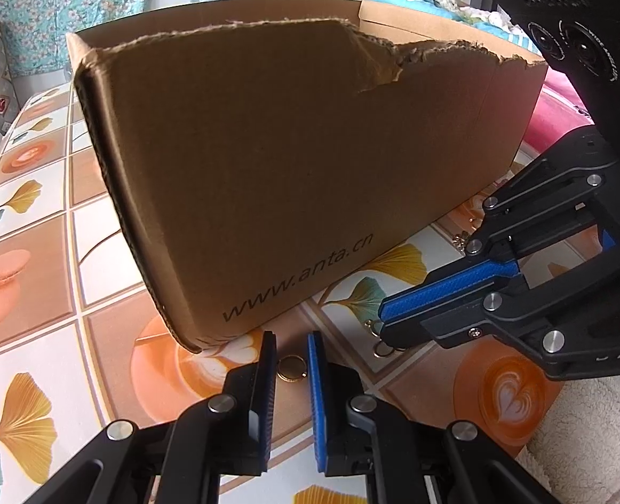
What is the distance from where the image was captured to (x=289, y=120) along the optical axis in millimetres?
76

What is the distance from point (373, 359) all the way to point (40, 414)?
0.149 m

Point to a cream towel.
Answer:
(611, 456)

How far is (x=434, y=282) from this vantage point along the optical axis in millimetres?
124

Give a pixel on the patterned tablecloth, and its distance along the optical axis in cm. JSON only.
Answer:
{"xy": [40, 349], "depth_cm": 11.1}

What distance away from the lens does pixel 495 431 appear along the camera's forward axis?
108 mm

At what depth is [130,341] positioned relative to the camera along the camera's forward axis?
4.91 inches

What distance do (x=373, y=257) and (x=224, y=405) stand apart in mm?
112

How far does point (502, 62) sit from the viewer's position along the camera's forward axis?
0.400 ft

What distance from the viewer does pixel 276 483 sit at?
9.3 centimetres

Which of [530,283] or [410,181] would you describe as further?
[530,283]

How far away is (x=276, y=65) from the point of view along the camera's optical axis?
6.3 cm

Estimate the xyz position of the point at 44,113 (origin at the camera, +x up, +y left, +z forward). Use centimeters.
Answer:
(20.2, 37.3, 31.9)

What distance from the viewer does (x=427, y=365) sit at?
0.425ft

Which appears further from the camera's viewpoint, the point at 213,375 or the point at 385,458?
the point at 213,375

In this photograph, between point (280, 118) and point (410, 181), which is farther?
point (410, 181)

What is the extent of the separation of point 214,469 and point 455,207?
0.207 meters

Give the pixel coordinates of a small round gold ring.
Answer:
(291, 368)

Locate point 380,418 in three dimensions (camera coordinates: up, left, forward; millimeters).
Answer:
(-41, -18, 73)

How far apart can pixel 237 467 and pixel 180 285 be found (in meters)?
0.053

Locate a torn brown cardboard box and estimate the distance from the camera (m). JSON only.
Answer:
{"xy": [291, 163], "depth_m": 0.086}
